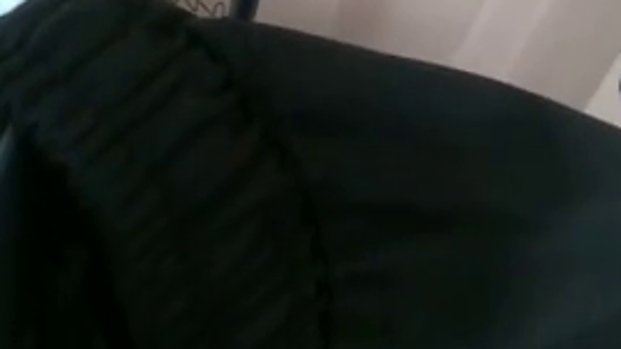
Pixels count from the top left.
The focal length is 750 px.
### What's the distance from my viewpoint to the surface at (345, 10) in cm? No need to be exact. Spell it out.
seventy-nine centimetres

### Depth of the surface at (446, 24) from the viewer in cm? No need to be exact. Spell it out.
seventy-six centimetres

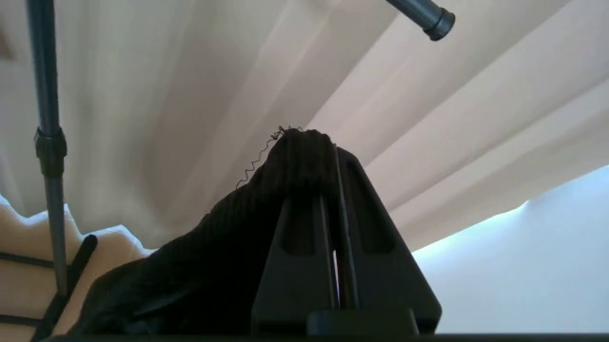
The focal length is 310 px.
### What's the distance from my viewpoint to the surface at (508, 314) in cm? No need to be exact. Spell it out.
seventy-three centimetres

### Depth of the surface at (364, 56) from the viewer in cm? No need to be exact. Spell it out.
fifty-one centimetres

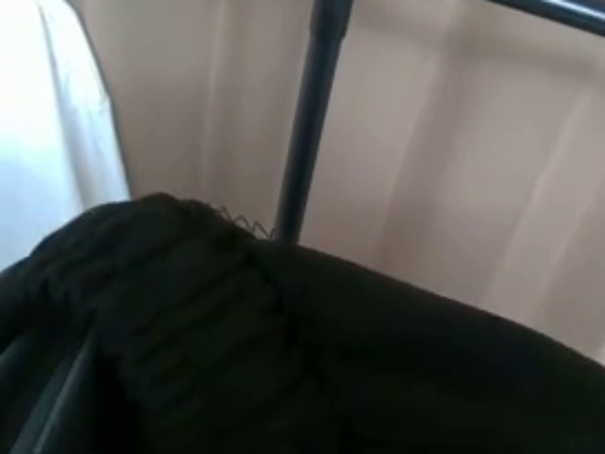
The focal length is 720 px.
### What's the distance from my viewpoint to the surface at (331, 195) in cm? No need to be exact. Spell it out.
seventy-eight centimetres

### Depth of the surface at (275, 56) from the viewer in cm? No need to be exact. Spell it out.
sixty-eight centimetres

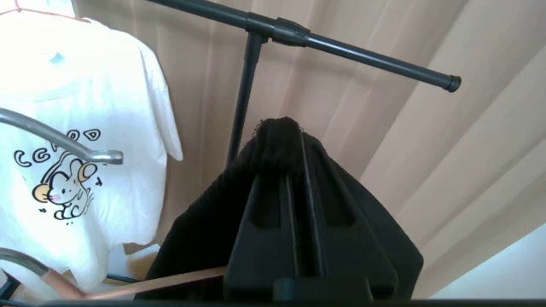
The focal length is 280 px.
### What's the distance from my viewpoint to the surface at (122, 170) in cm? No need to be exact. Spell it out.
seventy-four centimetres

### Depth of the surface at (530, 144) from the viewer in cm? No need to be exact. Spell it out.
sixty-seven centimetres

